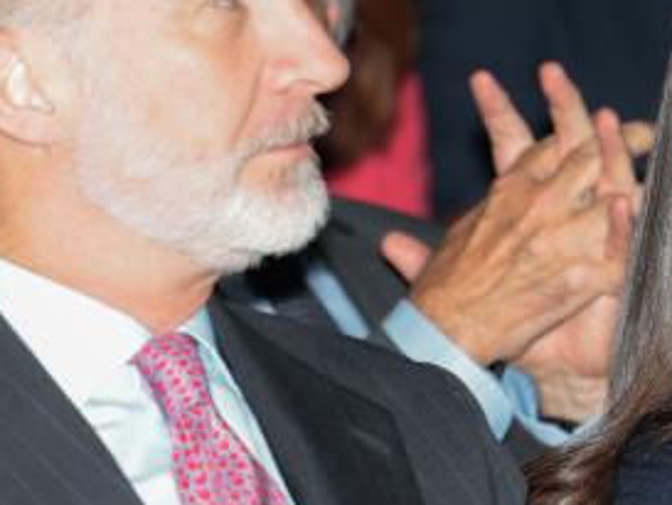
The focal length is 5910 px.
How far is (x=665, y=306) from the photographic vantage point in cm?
556

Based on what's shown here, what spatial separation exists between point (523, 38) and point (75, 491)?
12.6 feet

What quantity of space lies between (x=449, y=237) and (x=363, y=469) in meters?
1.42

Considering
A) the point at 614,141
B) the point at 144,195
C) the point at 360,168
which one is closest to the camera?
the point at 144,195

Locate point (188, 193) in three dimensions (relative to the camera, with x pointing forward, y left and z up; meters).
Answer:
(5.02, 0.13, 0.05)

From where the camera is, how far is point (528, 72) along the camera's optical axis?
8.45 metres

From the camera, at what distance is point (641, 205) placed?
5.72 m

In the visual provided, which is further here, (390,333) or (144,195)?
(390,333)

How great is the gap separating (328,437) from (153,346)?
0.85 ft

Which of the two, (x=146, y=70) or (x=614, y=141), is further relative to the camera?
(x=614, y=141)

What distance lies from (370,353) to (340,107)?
8.20ft

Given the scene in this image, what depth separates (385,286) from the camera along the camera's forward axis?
6764 mm

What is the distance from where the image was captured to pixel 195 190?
198 inches

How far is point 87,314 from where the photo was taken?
4.98 meters

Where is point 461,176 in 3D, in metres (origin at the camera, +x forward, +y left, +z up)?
(8.30, -0.18, 0.11)

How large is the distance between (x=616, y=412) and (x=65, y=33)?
0.81 metres

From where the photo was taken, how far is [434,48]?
28.0 ft

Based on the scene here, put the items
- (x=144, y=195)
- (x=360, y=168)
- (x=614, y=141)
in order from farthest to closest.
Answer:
(x=360, y=168)
(x=614, y=141)
(x=144, y=195)

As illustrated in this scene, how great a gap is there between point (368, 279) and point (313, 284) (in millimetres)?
87

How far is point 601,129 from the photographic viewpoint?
6.45 metres

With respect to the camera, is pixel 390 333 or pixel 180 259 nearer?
pixel 180 259

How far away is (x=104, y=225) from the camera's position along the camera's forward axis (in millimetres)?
5019

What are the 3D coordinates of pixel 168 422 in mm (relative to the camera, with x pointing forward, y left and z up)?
(5000, 141, -143)
